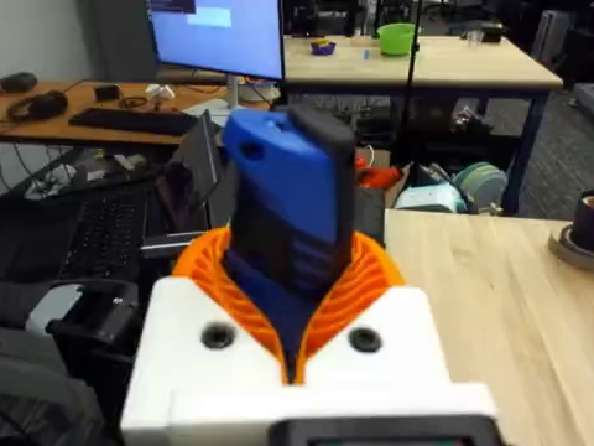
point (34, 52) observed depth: 2.713 m.
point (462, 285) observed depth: 0.724 m.
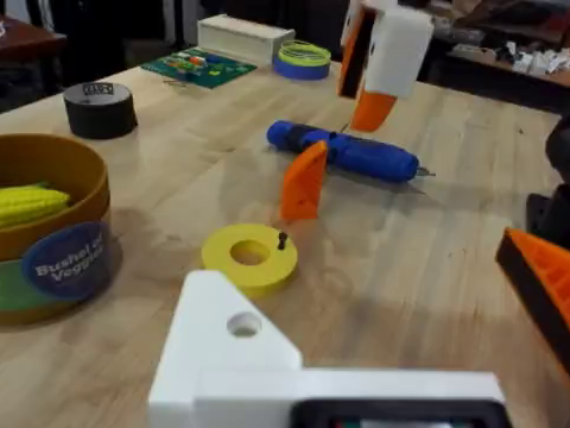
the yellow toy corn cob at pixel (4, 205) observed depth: 0.337 m.
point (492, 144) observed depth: 0.694 m.
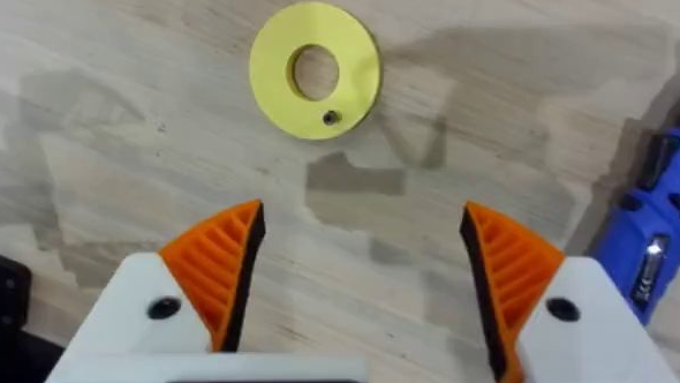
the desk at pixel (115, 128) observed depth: 0.336 m.
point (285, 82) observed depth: 0.288 m.
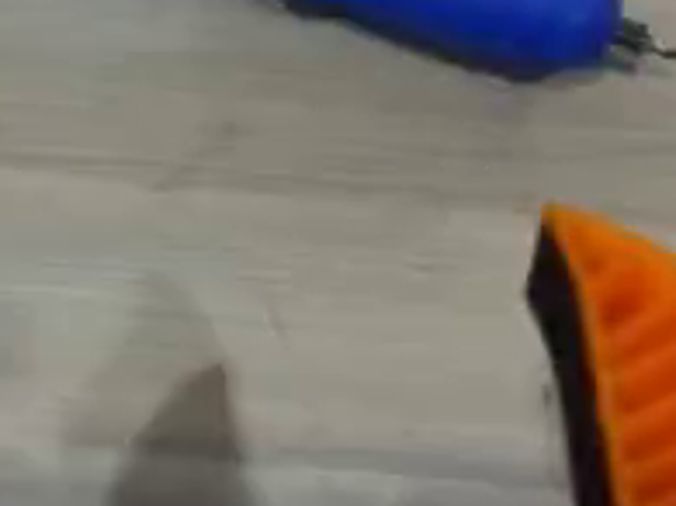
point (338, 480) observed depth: 0.417 m.
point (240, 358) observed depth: 0.422 m.
